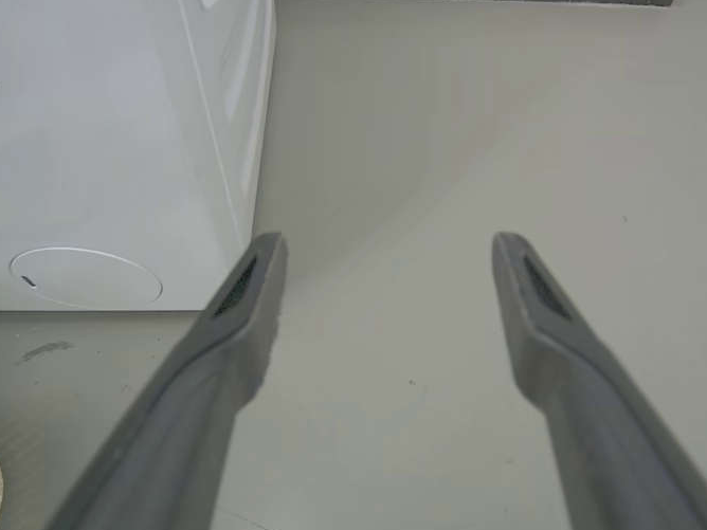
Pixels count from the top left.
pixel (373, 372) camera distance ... 19.7in
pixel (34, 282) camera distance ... 17.6in
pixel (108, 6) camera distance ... 9.0in
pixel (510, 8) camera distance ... 32.2in
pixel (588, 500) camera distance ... 2.7in
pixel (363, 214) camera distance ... 23.6in
